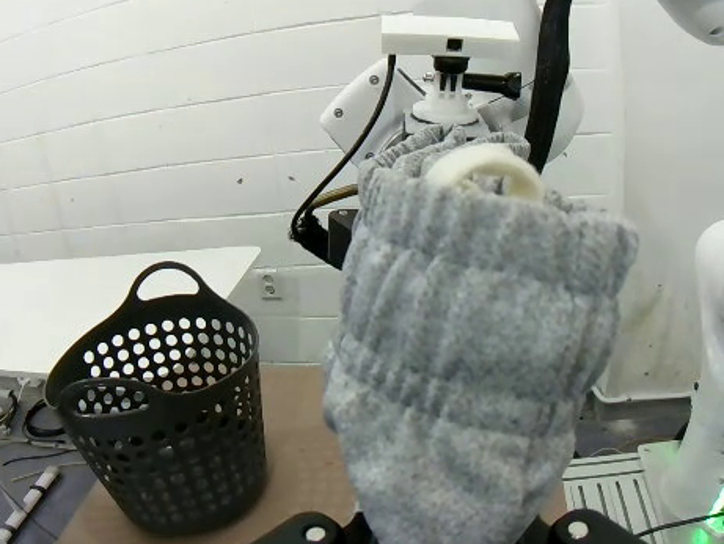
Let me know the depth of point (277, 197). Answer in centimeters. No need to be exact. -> Maybe 175 centimeters.
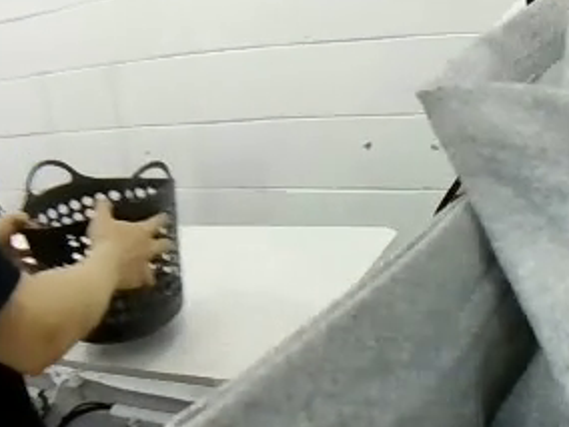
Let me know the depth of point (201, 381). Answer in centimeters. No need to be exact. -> Maybe 95 centimeters.
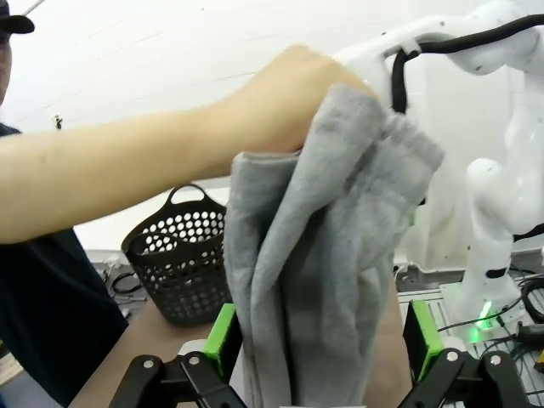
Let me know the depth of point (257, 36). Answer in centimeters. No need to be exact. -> Maybe 154 centimeters.
